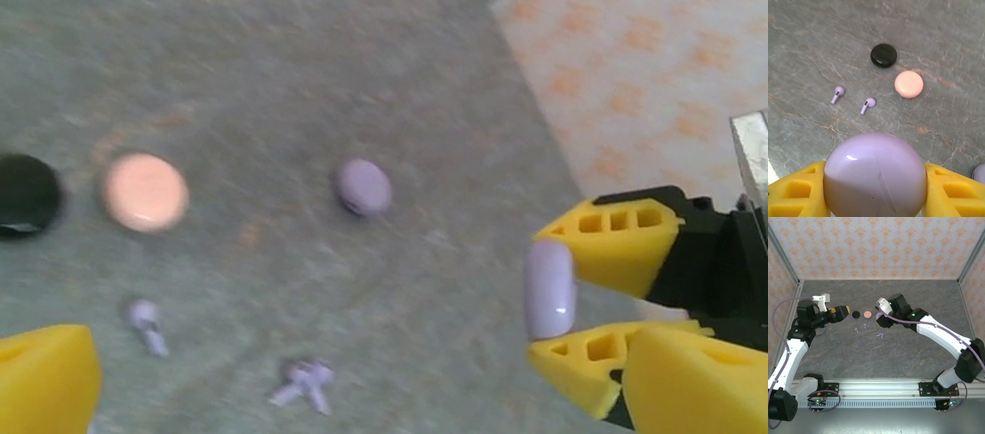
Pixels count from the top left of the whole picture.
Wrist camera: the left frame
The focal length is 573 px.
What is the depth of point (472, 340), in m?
0.506
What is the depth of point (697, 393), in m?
0.079
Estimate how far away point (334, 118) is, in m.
0.529
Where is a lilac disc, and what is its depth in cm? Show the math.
Position in the image: (362, 185)
Edges: (363, 159), (363, 217)
Apparent size = 217 - 159 = 58 px
True size ≈ 5.0 cm
Depth = focal length * true size / apparent size = 573 * 5.0 / 58 = 49.4 cm
